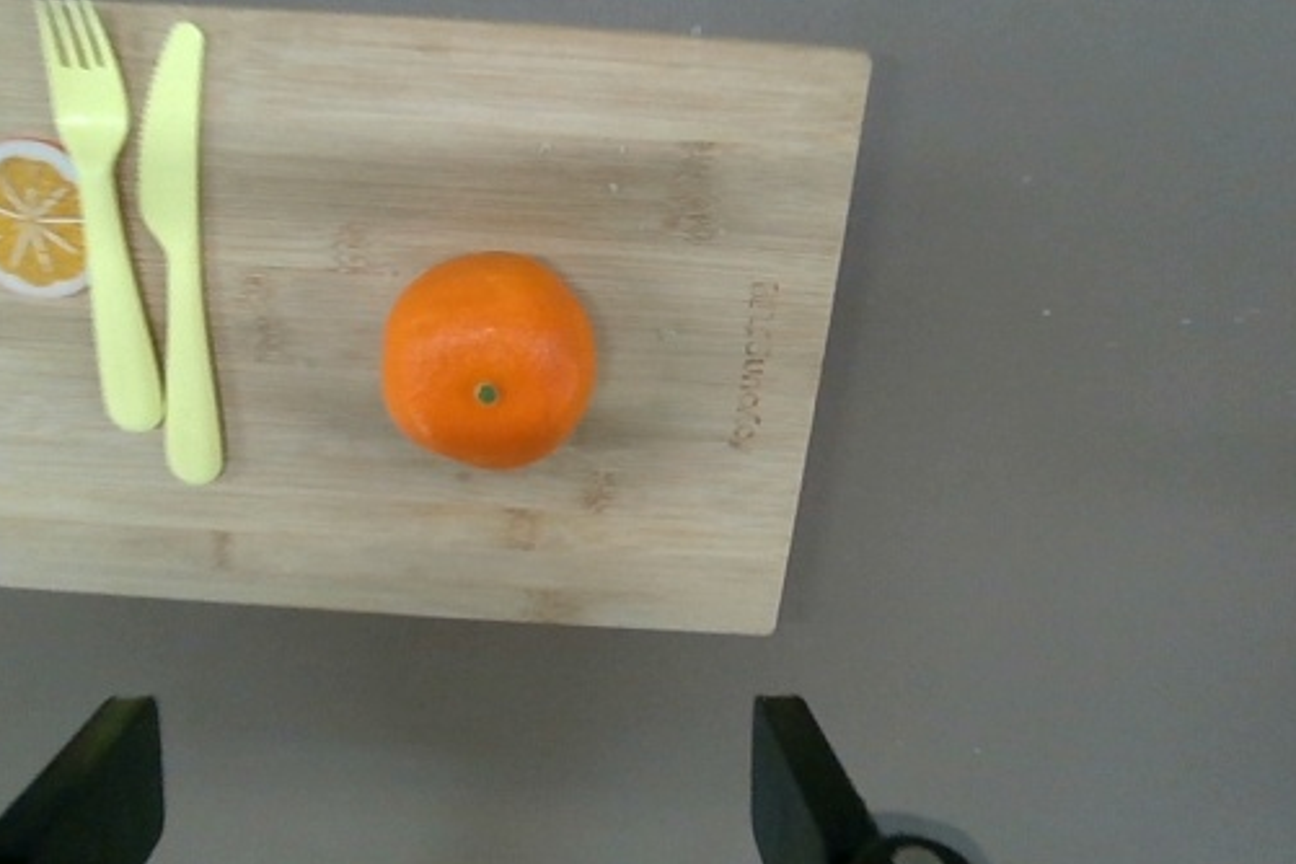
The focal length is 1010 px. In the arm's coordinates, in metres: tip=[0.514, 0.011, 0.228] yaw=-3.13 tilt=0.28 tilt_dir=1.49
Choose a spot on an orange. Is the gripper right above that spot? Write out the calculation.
Orange: pixel (490, 342)
Going straight down, the gripper lands at: (502, 346)
Error right in the image ~ -0.004 m
Error up in the image ~ 0.001 m
Image right, in the arm's axes = (cos(yaw), sin(yaw)) = (cos(-3.13), sin(-3.13)) = (-1.000, -0.012)
Image up, in the arm's axes = (-sin(yaw), cos(yaw)) = (0.012, -1.000)
Move = error right * image right + error up * image up = -0.004 * (-1.000, -0.012) + 0.001 * (0.012, -1.000) = (0.004, -0.001) m
Target = tip + move = (0.514, 0.011) + (0.004, -0.001) = (0.518, 0.010) m
Distance to move = sqrt(0.004**2 + (-0.001)**2) = 0.004 m
Lined up (within 0.02 m)? 0.004 < 0.02, so yes
